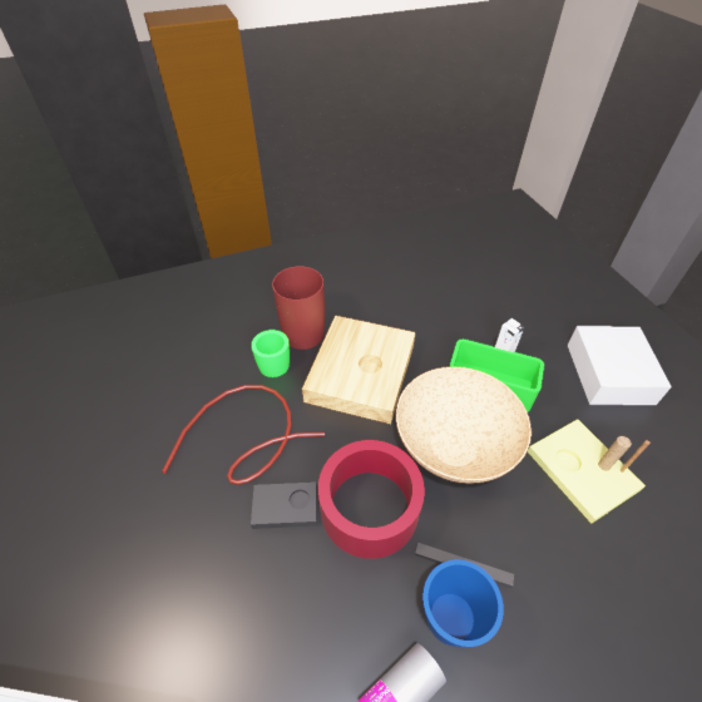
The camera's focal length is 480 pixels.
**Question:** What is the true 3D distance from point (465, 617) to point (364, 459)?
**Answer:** 16.2 centimeters

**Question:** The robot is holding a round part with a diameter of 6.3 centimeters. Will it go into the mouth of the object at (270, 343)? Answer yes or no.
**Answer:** no

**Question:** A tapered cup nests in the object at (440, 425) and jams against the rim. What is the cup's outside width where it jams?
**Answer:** 13.0 centimeters

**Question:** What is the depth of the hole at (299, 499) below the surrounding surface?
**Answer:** 0.5 centimeters

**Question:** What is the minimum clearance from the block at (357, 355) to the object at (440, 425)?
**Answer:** 1.6 centimeters

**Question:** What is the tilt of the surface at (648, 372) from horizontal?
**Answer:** 0 degrees

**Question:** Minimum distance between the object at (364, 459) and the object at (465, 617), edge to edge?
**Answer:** 4.1 centimeters

